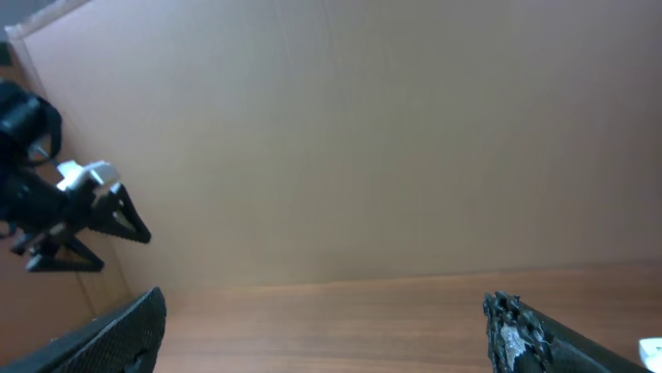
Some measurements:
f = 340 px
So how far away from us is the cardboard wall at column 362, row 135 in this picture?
I'd estimate 63.3 cm.

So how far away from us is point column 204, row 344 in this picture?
I'd estimate 63.3 cm.

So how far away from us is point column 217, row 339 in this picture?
I'd estimate 64.1 cm.

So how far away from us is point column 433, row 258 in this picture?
I'd estimate 64.9 cm.

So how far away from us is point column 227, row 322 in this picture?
I'd estimate 69.5 cm.

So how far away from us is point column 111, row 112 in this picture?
I'd estimate 84.2 cm.

